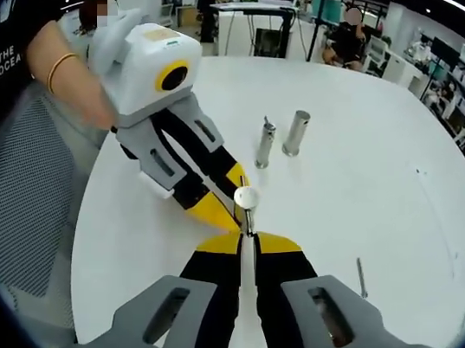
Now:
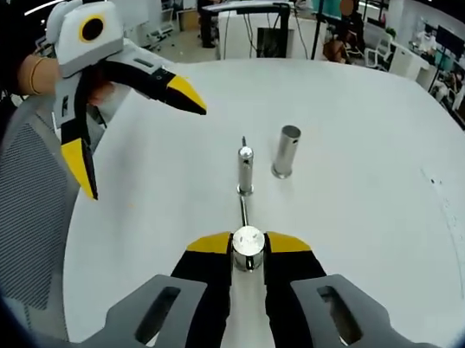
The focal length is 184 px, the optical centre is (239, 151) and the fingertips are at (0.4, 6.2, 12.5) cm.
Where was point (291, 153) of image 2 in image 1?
[301, 133]
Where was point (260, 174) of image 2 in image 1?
[273, 151]
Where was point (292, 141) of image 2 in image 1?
[303, 122]
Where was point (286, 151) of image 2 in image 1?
[297, 130]
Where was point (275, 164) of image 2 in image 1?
[286, 143]
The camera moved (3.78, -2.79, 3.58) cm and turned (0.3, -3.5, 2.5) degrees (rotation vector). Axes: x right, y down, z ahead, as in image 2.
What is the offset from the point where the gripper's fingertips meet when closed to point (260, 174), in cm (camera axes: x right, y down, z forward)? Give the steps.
Match in image 1: (273, 151)
Lens distortion: small
With the camera's turn undone = (273, 151) rotated by (-0.3, 3.5, -2.5) degrees = (285, 150)
Disparity in x = 285 - 260 = 25 px
Pixels from centre = 285 - 239 = 46 px
Depth = (focal length * move right - pixels from centre * move ahead) / disparity = (184 * 3.78 - 46 * 3.58) / 25 = (695.52 - 164.68) / 25 = 530.84 / 25 = 21.2 cm
Right of the camera = (x - centre x) * depth / focal length = (260 - 239) * 21.2 / 184 = 2.4 cm
Down from the camera = (y - centre y) * depth / focal length = (174 - 151) * 21.2 / 184 = 2.6 cm
From the fingertips = (right, down, depth) - fingertips = (2.4, 2.6, 21.2) - (0.4, 6.2, 12.5) = (2.0, -3.6, 8.7) cm
Between the fingers? no
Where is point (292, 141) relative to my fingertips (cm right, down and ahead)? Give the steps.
Match in image 1: (303, 122)
Lens distortion: too large to triangulate
Depth ≈ 17.0 cm
Right of the camera ≈ 5.1 cm
Down from the camera ≈ -1.0 cm
From the fingertips = (right, down, depth) - fingertips = (5.1, -1.0, 17.0) - (0.4, 6.2, 12.5) = (4.7, -7.2, 4.5) cm
Between the fingers? no
